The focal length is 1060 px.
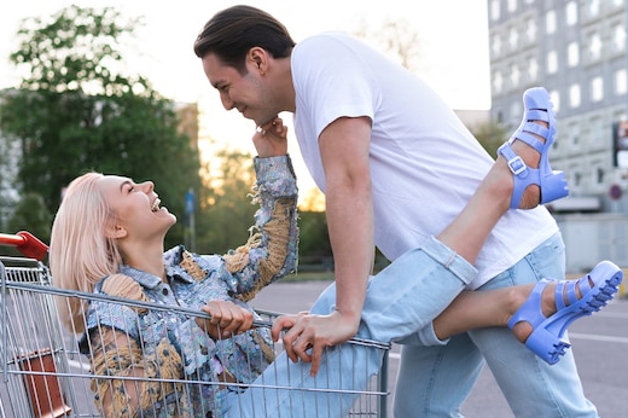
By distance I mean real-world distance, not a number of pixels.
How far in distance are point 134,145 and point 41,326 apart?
39732 mm

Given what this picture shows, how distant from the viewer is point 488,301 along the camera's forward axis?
2.67 m

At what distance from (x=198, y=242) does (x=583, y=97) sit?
25138 mm

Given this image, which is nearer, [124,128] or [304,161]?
[304,161]

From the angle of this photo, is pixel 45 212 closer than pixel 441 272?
No

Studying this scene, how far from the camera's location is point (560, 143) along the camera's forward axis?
201 feet

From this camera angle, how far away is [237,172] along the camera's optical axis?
49926mm

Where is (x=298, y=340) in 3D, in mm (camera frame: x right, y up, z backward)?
(-36, -314, -2535)

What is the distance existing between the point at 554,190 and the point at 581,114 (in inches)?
2287

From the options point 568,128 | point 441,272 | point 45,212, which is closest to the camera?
point 441,272

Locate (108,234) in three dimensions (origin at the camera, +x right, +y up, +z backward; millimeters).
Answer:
(-592, -75, -3039)

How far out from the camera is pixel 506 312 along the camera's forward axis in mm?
2650

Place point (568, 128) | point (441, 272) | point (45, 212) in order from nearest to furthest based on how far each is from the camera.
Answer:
1. point (441, 272)
2. point (45, 212)
3. point (568, 128)

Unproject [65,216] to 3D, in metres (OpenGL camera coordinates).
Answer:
(-0.71, -0.02, -3.02)

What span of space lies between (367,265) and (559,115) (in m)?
59.6

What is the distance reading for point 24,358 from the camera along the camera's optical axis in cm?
259

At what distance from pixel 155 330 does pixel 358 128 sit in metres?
0.73

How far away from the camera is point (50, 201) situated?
42297mm

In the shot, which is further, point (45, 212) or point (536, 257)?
point (45, 212)

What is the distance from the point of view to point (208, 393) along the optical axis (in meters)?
2.76

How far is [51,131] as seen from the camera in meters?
41.5

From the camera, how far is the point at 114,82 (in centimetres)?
4228

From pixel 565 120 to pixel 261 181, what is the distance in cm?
5882
